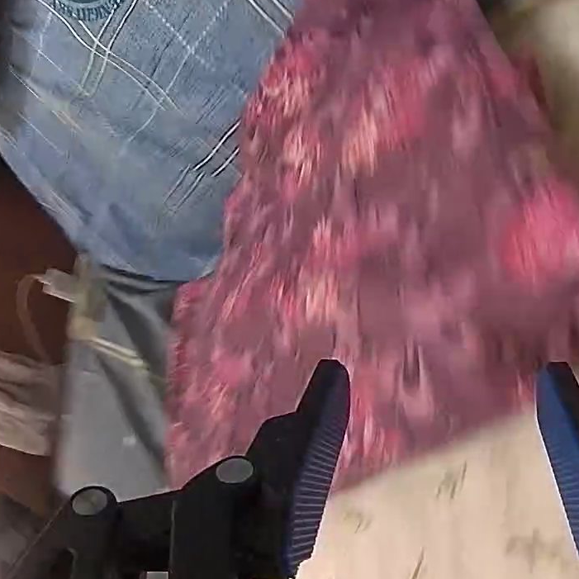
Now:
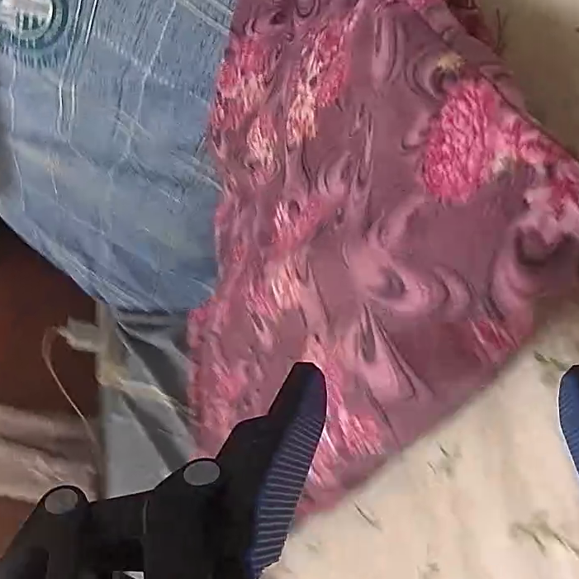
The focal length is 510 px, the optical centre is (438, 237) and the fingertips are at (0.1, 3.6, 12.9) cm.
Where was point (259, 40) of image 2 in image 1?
[313, 49]
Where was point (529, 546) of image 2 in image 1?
[521, 560]
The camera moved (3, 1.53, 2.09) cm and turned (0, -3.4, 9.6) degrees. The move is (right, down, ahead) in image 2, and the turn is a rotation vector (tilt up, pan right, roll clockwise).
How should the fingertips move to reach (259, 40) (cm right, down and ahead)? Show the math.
Match in image 1: (313, 49)
Lens distortion: too large to triangulate
Depth by eye ~ 25.9 cm
Right of the camera ~ -10.1 cm
Down from the camera ~ -11.1 cm
Offset = (right, down, depth) - fingertips = (-10.1, -11.1, 25.9) - (0.1, 3.6, 12.9) = (-10.2, -14.7, 13.0) cm
Would the fingertips close on that exact spot? no
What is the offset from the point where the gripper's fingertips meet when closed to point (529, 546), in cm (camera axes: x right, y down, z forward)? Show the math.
Match in image 1: (521, 560)
Lens distortion: too large to triangulate
Depth by eye ~ 14.0 cm
Right of the camera ~ 2.9 cm
Down from the camera ~ 9.9 cm
Offset = (right, down, depth) - fingertips = (2.9, 9.9, 14.0) - (0.1, 3.6, 12.9) = (2.8, 6.3, 1.1) cm
Would the fingertips close on that exact spot? no
